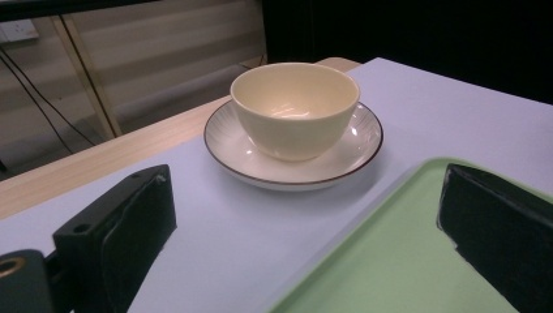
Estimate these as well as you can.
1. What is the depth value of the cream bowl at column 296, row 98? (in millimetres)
Somewhere near 322 millimetres.
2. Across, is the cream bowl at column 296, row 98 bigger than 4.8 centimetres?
yes
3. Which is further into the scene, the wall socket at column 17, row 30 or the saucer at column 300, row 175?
The wall socket is deeper.
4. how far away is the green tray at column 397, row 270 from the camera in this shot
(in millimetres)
About 194 millimetres.
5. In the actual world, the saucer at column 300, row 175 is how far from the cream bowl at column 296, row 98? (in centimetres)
I'd say 10 centimetres.
